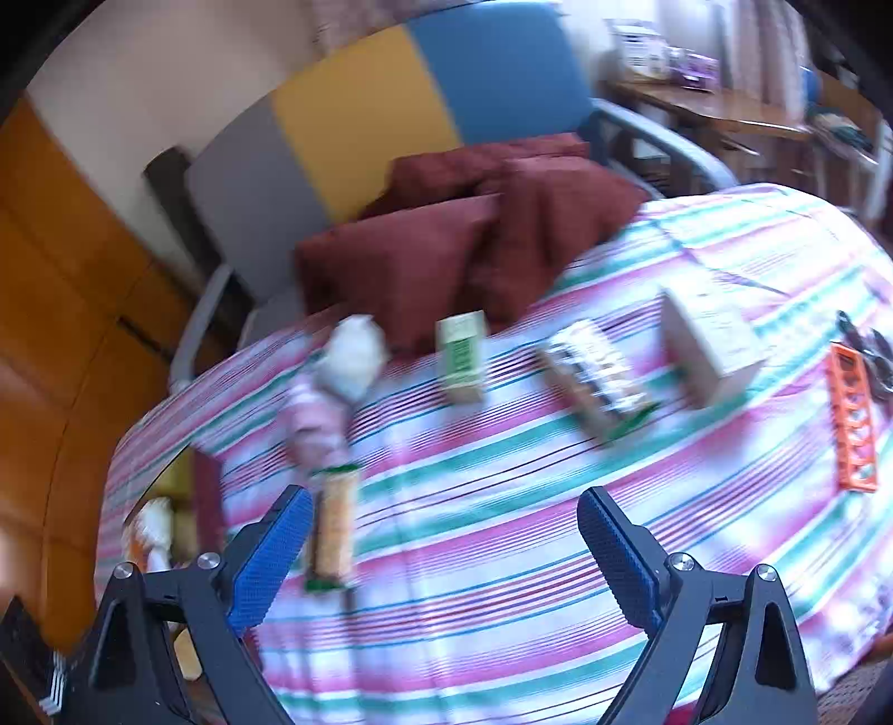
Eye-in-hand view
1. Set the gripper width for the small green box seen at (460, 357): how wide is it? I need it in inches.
Approximately 1.5 inches
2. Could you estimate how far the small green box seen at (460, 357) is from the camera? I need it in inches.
Approximately 11.1 inches
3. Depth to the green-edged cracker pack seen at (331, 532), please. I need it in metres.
Approximately 0.253 metres
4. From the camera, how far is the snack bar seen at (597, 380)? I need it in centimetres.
Approximately 24.5 centimetres
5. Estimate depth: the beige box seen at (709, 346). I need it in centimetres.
Approximately 19.5 centimetres
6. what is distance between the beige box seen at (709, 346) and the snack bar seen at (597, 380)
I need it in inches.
Approximately 3.7 inches
